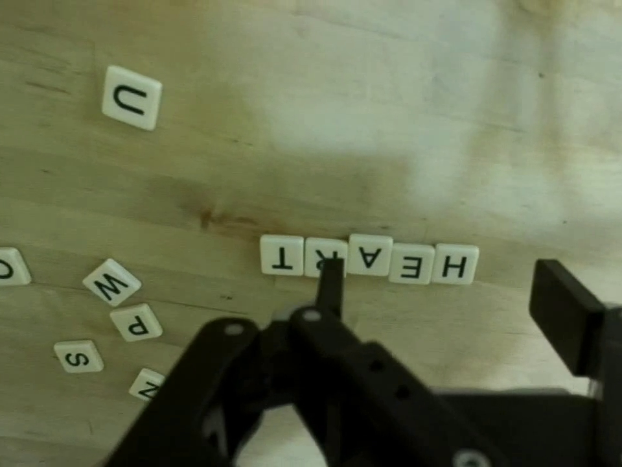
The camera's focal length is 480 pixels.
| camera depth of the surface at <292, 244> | 0.205 metres |
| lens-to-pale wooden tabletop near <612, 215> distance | 0.188 metres |
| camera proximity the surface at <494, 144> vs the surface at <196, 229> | the surface at <494, 144> |
